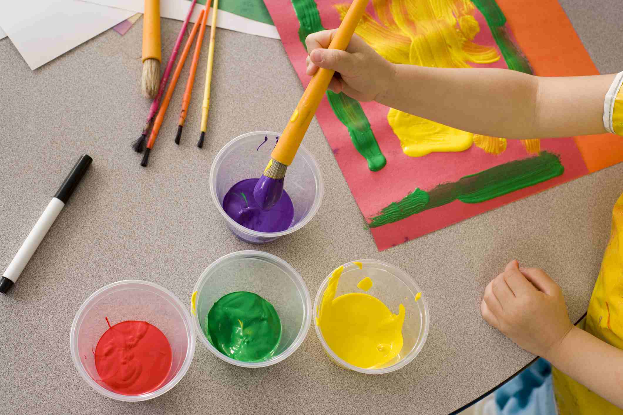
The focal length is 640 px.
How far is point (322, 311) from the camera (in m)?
0.54
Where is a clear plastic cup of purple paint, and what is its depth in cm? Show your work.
Location: (252, 166)
Endpoints: (215, 158), (320, 205)
Apparent span = √((320 - 215)² + (205 - 158)²) = 115 px
Actual span ≈ 10.2 cm
Distance = focal length · actual span / apparent span = 640 · 10.2 / 115 = 56.8 cm
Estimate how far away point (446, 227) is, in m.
0.59
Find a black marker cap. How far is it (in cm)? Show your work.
Location: (73, 178)
Endpoints: (60, 199), (88, 155)
Apparent span = √((88 - 60)² + (199 - 155)²) = 52 px
Actual span ≈ 4.4 cm
Distance = focal length · actual span / apparent span = 640 · 4.4 / 52 = 54.2 cm
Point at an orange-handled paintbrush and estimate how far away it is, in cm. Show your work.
Location: (171, 89)
Endpoints: (142, 165), (202, 10)
Apparent span = √((202 - 142)² + (165 - 10)²) = 166 px
Actual span ≈ 15.1 cm
Distance = focal length · actual span / apparent span = 640 · 15.1 / 166 = 58.2 cm
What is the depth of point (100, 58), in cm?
58.5
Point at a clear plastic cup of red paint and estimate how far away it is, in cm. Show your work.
Location: (136, 310)
Endpoints: (69, 335), (191, 327)
Apparent span = √((191 - 69)² + (335 - 327)²) = 122 px
Actual span ≈ 10.0 cm
Distance = focal length · actual span / apparent span = 640 · 10.0 / 122 = 52.5 cm
